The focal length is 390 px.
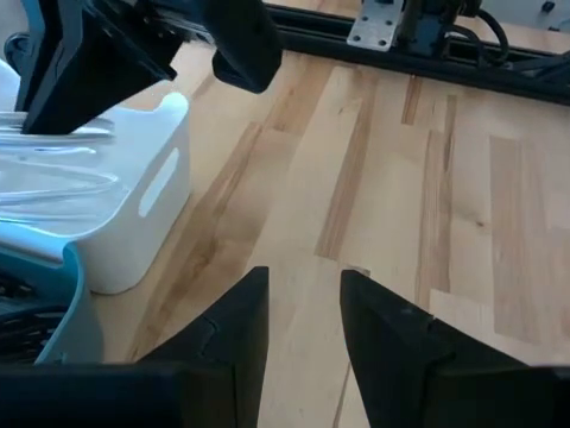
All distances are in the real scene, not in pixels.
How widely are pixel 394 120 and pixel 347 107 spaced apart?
50 mm

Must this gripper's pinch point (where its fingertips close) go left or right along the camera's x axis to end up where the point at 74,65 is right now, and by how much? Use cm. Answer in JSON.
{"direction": "left", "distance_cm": 10.3}

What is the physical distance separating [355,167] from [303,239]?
0.095m

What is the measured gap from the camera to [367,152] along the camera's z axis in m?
0.364

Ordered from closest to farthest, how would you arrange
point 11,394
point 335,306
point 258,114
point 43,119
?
point 11,394 < point 43,119 < point 335,306 < point 258,114

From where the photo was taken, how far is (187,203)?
316 millimetres

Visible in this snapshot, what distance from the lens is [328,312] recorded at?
0.263 meters

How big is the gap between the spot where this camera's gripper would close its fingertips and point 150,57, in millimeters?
136

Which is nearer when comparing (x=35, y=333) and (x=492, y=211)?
(x=35, y=333)

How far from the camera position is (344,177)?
13.49 inches

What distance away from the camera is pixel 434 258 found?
0.295 m

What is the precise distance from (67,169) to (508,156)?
1.224 ft

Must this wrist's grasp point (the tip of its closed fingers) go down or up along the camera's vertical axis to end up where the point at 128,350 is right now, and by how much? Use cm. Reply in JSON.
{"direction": "down", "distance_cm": 6.7}

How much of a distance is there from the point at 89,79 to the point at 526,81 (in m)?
0.431

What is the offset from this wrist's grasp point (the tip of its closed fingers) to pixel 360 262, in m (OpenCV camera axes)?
(0.050, 0.016, 0.180)

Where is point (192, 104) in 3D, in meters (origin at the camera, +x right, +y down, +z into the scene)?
(-0.097, -0.115, 0.400)

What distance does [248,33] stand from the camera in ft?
0.495

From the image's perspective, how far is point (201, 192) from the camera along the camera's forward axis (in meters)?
0.325

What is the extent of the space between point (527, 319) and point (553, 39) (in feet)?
1.385

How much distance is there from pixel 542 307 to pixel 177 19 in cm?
29.2

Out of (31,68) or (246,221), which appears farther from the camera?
(246,221)

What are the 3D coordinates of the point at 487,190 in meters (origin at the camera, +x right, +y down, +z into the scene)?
(0.176, -0.020, 0.341)

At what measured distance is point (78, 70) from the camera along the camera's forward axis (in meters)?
0.176

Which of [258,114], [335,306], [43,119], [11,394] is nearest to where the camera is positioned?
[11,394]

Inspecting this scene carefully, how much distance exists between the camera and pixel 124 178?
0.224 m

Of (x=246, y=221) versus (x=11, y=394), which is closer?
(x=11, y=394)

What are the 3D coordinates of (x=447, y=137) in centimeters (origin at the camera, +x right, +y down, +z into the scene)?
(15.9, -7.5, 38.3)
